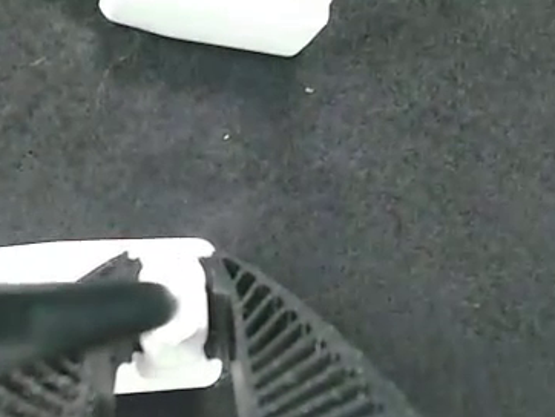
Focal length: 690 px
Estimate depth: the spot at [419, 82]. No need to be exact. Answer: 179 mm
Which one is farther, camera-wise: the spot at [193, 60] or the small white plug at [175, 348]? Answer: the spot at [193, 60]
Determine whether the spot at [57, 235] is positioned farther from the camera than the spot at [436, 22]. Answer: nope
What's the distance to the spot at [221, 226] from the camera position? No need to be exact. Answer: 161 mm
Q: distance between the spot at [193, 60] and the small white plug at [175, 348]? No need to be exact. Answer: 71 mm
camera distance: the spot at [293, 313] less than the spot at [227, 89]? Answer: yep
